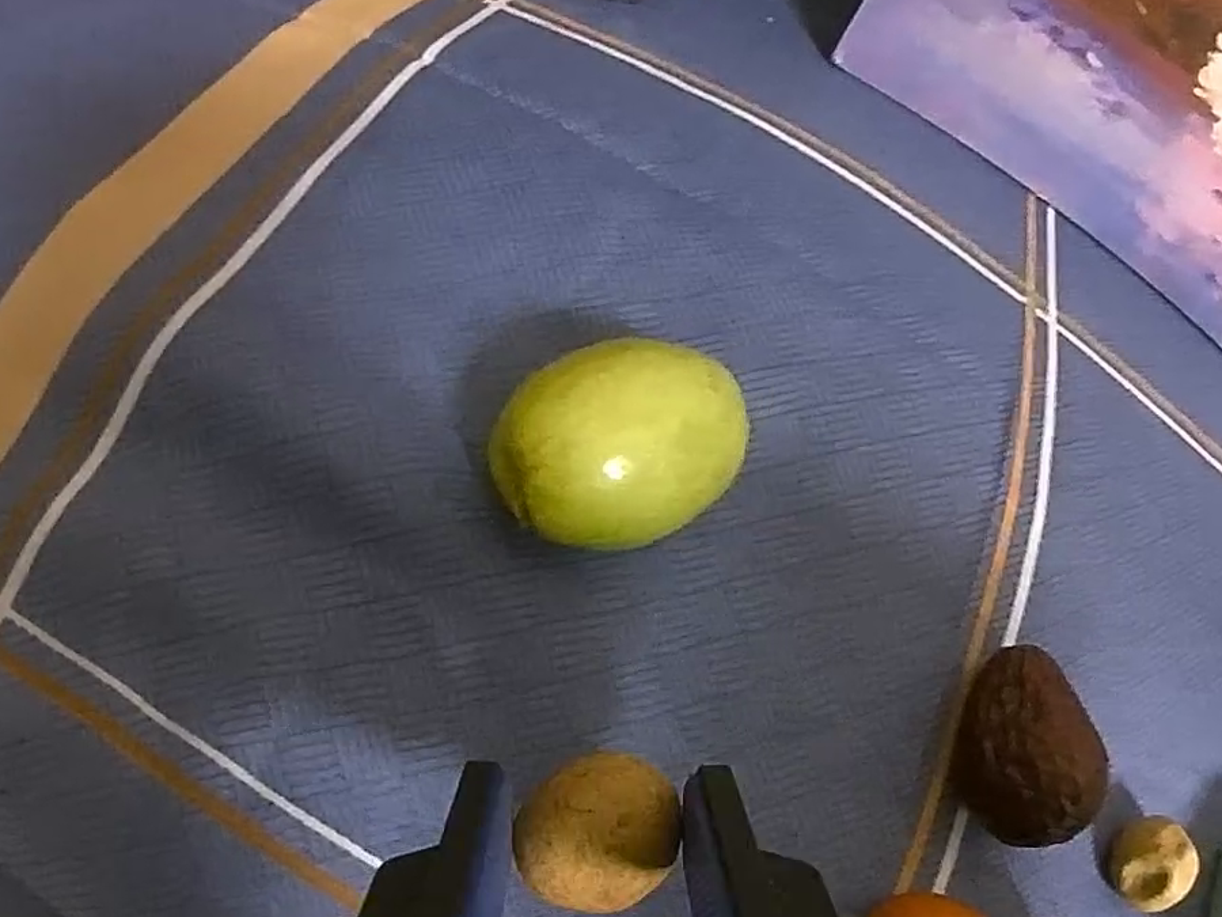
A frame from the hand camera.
(1) Because of the dark wrinkled fruit located at (1029,772), which side of the frame is the safe lane, left or right?
Solution: Left.
(2) In a Cartesian frame with y pointing up over the image, would subtracting the y of the green fruit located at (622,440) from the y of the small yellow fruit located at (1157,857) give a negative or positive number?
Solution: Negative.
(3) To slide the green fruit located at (622,440) away from the small yellow fruit located at (1157,857), which way should I push it, right or left, from the camera's view?
Solution: Left.
(4) To slide the small yellow fruit located at (1157,857) toward the green fruit located at (622,440), which way should I push it, right or left, from the camera's view?
Solution: Left.
